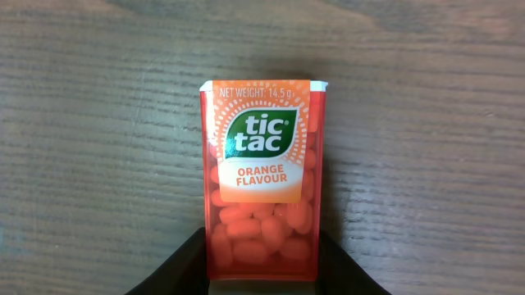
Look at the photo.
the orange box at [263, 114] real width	34 mm
